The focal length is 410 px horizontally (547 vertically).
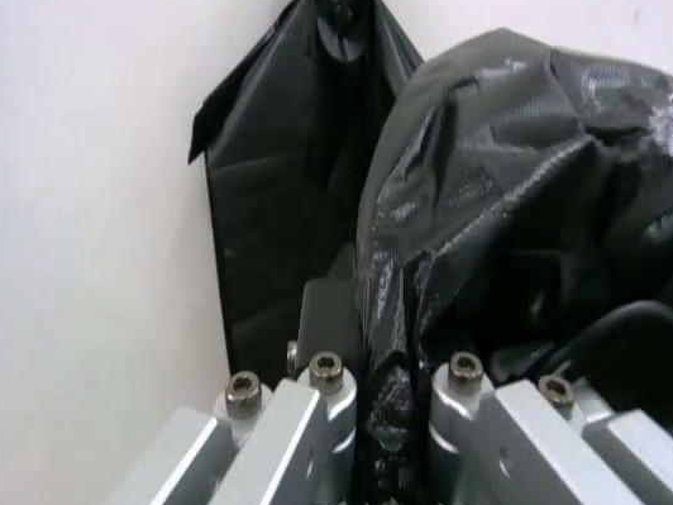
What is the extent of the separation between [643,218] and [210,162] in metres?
0.346

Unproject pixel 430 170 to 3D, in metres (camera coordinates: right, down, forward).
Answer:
(0.026, -0.017, 0.115)

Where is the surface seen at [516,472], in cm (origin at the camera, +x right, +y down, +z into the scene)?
(3.1, 2.9, 7.0)

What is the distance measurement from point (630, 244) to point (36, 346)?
0.496m

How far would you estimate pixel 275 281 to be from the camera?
0.448m

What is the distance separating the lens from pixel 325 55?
42.4 cm

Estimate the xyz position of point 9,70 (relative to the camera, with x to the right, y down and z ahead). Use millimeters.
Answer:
(-289, -120, 363)

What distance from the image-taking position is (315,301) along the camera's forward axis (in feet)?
0.369

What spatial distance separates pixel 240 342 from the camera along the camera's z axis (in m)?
0.433

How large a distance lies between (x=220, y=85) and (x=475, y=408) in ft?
1.287

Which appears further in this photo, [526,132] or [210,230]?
[210,230]

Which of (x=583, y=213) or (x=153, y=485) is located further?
(x=583, y=213)

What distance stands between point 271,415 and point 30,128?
418 millimetres

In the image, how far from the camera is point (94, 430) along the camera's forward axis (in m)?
0.451

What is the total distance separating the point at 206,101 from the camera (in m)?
0.415

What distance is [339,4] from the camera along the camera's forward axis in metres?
0.414

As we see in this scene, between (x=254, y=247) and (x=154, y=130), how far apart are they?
0.131 metres

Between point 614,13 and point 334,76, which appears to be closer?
point 334,76

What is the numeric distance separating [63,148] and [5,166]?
0.050 metres

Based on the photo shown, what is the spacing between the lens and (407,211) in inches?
4.34

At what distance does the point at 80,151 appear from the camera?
1.291 feet

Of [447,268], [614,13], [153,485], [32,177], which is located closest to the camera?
[153,485]

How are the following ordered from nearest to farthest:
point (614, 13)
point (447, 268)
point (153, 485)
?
point (153, 485) → point (447, 268) → point (614, 13)
